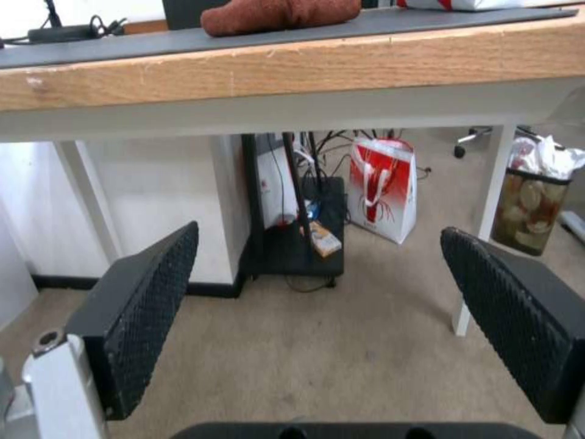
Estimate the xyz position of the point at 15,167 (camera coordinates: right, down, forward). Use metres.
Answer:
(-1.074, -0.161, 1.123)

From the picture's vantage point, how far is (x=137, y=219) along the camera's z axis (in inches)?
44.02

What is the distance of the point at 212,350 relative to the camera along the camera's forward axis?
103.1 cm

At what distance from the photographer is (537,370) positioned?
0.078m

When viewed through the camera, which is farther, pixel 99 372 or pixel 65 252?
pixel 65 252

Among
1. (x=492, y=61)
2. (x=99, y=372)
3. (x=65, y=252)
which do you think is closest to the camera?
(x=99, y=372)

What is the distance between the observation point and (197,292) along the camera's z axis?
122.6 cm

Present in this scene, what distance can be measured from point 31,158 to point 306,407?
47.31 inches

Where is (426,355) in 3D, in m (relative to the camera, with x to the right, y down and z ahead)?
(0.424, 0.319, 0.952)

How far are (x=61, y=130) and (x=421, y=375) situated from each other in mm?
973

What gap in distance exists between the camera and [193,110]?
0.225m

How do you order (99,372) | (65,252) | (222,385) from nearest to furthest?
(99,372) → (222,385) → (65,252)

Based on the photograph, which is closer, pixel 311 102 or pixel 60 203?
pixel 311 102

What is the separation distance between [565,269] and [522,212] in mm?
224

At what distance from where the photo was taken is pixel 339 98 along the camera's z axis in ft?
0.689

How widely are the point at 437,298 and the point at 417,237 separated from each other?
0.314 m

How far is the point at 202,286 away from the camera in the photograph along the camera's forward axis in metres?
1.207

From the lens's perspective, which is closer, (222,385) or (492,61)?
(492,61)

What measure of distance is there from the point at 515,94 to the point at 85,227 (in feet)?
4.619

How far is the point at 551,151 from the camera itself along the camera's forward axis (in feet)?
3.834

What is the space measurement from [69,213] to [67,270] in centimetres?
24.8

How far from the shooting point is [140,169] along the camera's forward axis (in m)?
1.031

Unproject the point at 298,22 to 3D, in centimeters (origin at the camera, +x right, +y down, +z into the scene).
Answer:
(0.3, -13.8, 26.9)
